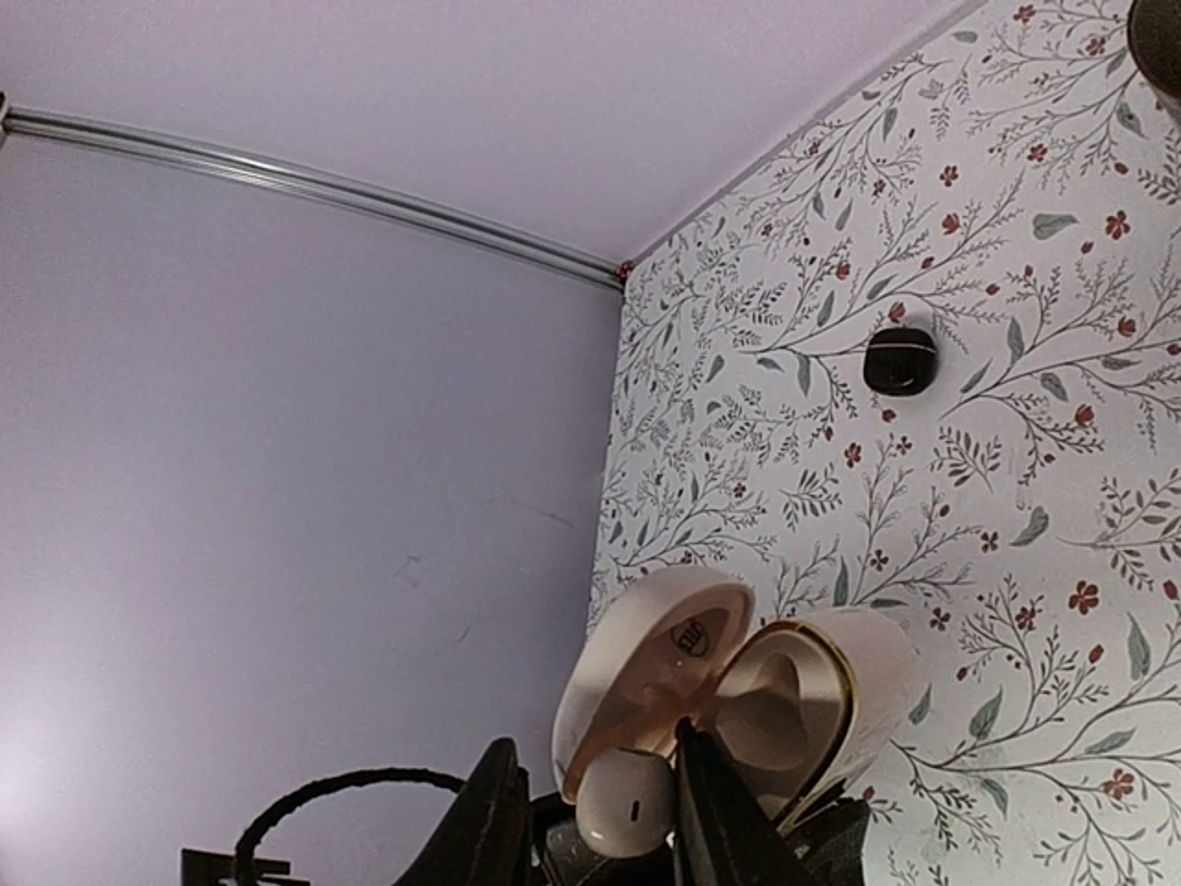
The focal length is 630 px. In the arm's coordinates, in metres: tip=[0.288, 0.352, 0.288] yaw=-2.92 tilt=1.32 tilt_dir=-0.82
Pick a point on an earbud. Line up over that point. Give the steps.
Earbud: pixel (628, 800)
Going straight down, the gripper lands at: (601, 762)
Gap right in the image ≈ 0.012 m
Gap up in the image ≈ -0.007 m
Image right, in the arm's axes = (cos(yaw), sin(yaw)) = (cos(-2.92), sin(-2.92)) = (-0.976, -0.220)
Image up, in the arm's axes = (-sin(yaw), cos(yaw)) = (0.220, -0.976)
Move = gap right × image right + gap up × image up = 0.012 × (-0.976, -0.220) + (-0.007) × (0.220, -0.976) = (-0.013, 0.004) m
New position = tip + move = (0.288, 0.352) + (-0.013, 0.004) = (0.275, 0.356) m
Length of the move = √((-0.013)² + 0.004²) = 0.014 m
Lined up before moving (within 0.02 m)? 0.014 < 0.02, so yes
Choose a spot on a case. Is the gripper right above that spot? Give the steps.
Case: pixel (831, 693)
Going straight down, the gripper lands at: (601, 762)
Gap right in the image ≈ 0.036 m
Gap up in the image ≈ 0.005 m
Image right, in the arm's axes = (cos(yaw), sin(yaw)) = (cos(-2.92), sin(-2.92)) = (-0.976, -0.220)
Image up, in the arm's axes = (-sin(yaw), cos(yaw)) = (0.220, -0.976)
Move = gap right × image right + gap up × image up = 0.036 × (-0.976, -0.220) + 0.005 × (0.220, -0.976) = (-0.034, -0.013) m
New position = tip + move = (0.288, 0.352) + (-0.034, -0.013) = (0.254, 0.339) m
Length of the move = √((-0.034)² + (-0.013)²) = 0.036 m
Lined up (within 0.02 m)? 0.036 ≥ 0.02, so no
